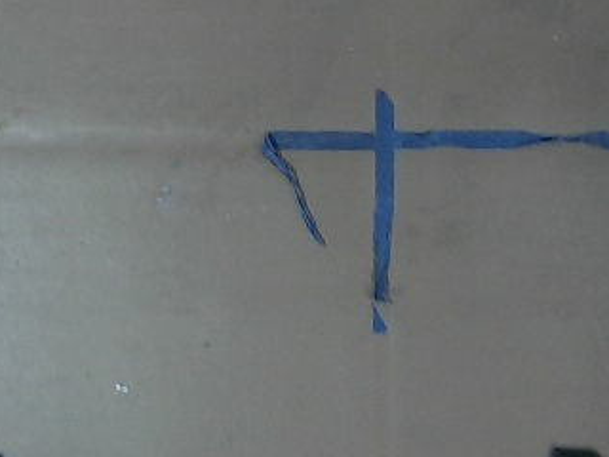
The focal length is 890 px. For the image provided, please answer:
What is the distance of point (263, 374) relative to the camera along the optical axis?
48.3cm

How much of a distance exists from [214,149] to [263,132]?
28 millimetres

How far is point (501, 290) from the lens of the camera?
0.483 meters

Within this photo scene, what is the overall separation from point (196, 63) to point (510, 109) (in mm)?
166

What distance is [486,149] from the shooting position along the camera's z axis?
47.4 centimetres

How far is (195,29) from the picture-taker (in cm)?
45.9

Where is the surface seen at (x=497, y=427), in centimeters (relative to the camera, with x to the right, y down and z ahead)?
(10.0, 10.4, 49.1)

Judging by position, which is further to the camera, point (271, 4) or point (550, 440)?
point (550, 440)

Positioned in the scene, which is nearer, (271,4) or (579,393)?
(271,4)

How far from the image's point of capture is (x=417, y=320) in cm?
48.3

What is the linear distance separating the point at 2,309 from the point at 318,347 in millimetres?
172

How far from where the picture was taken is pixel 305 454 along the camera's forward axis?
0.489 m

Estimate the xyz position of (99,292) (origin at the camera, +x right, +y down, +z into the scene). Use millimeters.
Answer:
(-110, 35, 474)

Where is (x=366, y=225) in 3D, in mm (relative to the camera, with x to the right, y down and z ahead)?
(32, -2, 476)

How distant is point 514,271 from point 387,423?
0.105m

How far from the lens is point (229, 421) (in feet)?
1.591

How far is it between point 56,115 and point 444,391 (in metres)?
0.253

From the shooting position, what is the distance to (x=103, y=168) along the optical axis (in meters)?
0.466

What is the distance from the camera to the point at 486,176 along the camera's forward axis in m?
0.476

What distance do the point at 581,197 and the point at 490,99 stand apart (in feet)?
0.227
